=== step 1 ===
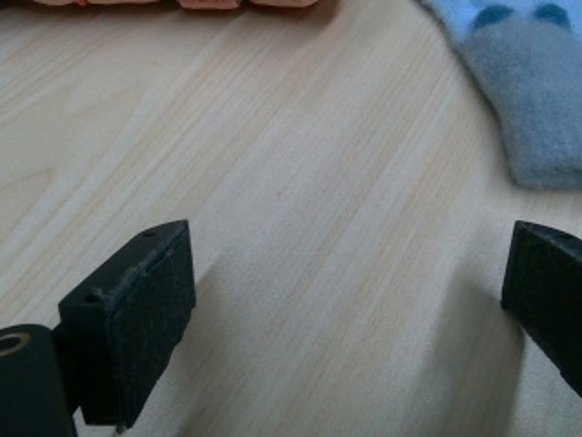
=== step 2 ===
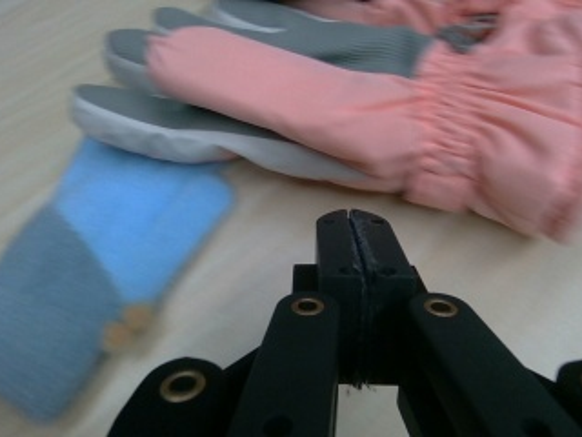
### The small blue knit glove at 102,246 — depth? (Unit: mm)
172 millimeters

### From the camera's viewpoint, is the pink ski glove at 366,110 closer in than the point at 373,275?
no

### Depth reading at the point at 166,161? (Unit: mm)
187 millimeters

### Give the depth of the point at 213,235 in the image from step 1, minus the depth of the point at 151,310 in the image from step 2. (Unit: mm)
-42 millimeters

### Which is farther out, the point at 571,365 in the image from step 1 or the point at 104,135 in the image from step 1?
the point at 104,135 in the image from step 1

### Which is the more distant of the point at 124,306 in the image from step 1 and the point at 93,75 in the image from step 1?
the point at 93,75 in the image from step 1

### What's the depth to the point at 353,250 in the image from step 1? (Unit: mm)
111 millimeters

